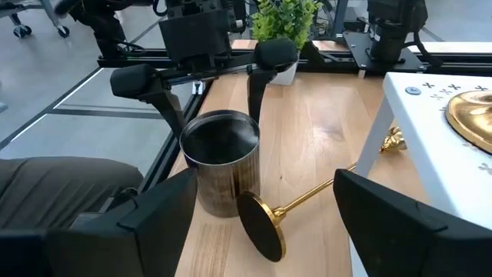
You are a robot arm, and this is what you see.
> How much does the wrist need to advance for the fingertips to be even with the tin seen at (x=221, y=166)? A rough figure will do.
Roughly 89 mm
> How far laterally do the gripper fingers have to travel to be aligned with the tin seen at (x=221, y=166)? A rough figure will do.
29 mm left
